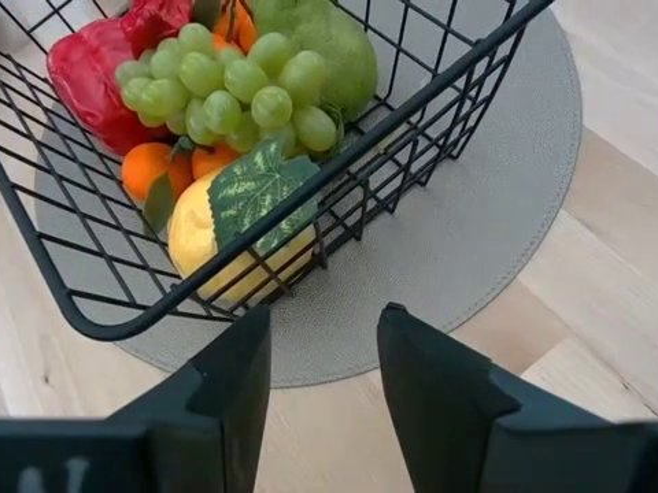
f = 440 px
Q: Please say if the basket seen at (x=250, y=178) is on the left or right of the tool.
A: left
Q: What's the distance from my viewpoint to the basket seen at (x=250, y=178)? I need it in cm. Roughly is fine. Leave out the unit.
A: 19
